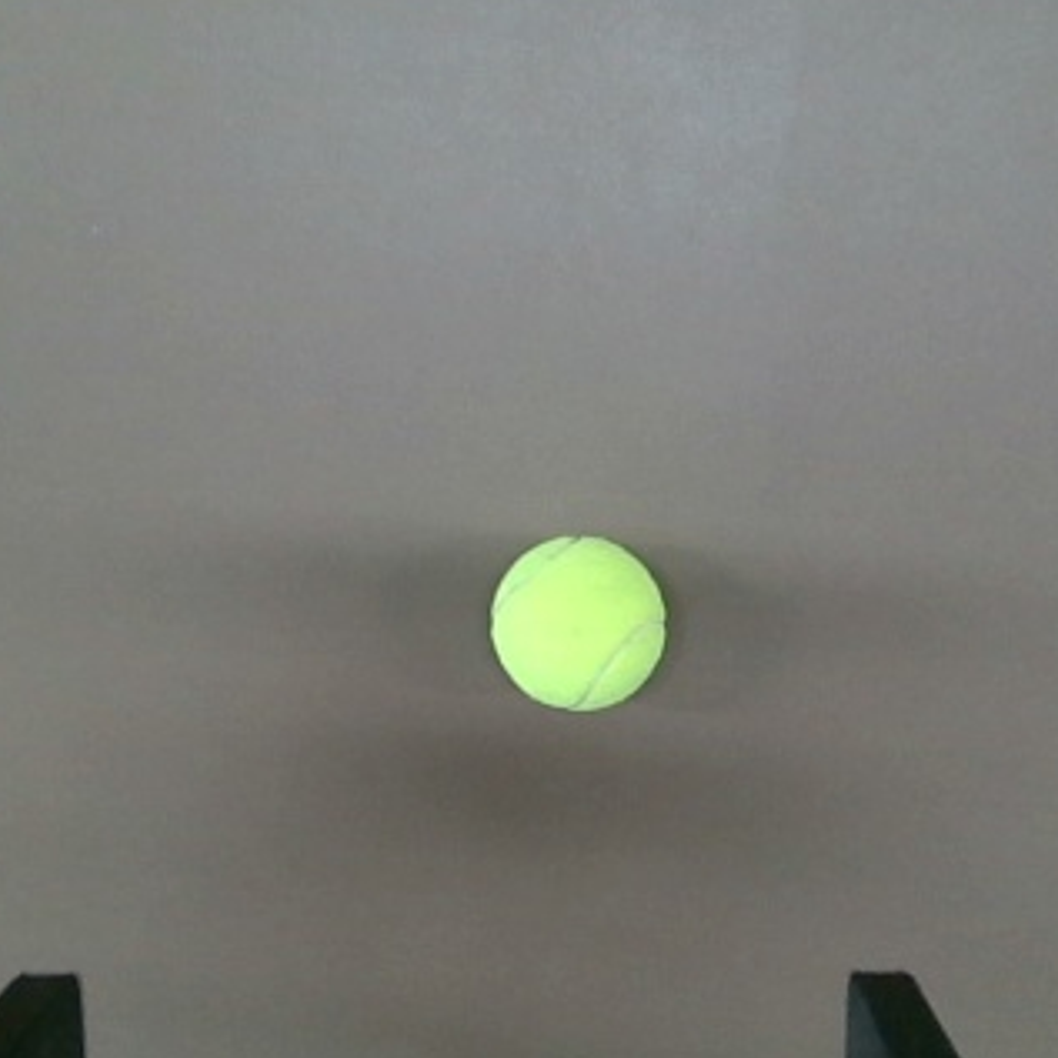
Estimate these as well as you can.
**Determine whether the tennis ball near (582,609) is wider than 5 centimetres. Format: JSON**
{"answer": true}

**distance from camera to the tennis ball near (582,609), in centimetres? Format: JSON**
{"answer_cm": 47.2}

